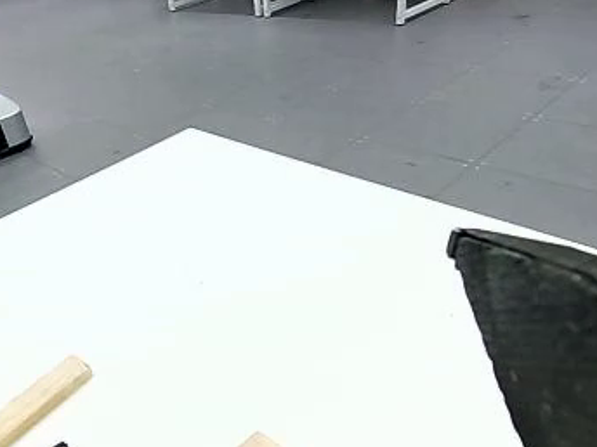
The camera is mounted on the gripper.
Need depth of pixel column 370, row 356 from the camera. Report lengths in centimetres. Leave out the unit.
39.3
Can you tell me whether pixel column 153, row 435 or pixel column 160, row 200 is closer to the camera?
pixel column 153, row 435
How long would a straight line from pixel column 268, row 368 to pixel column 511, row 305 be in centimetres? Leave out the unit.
31.6
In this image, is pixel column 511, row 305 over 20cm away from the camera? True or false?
false
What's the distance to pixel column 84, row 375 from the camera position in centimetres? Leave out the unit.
37.7
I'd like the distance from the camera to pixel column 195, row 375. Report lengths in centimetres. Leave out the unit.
38.4
